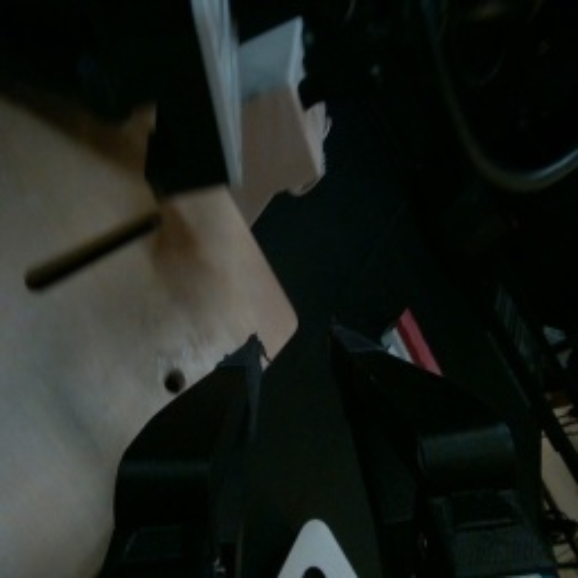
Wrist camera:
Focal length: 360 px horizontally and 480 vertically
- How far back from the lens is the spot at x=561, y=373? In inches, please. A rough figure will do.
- 30 in
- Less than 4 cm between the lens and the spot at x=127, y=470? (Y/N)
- N
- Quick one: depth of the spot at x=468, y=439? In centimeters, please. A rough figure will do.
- 7 cm
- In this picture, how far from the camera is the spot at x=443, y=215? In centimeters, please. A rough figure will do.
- 60 cm
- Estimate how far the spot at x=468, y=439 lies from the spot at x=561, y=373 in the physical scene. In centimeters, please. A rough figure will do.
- 90 cm
